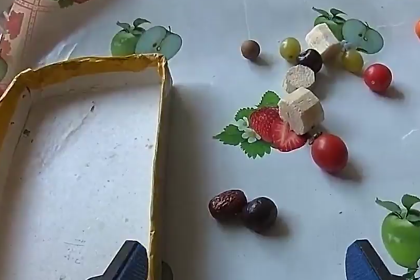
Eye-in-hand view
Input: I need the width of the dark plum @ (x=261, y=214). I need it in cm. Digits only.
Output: 2.5
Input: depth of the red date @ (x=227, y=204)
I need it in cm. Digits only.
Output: 23.9
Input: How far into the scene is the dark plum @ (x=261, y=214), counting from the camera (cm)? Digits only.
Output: 23.3
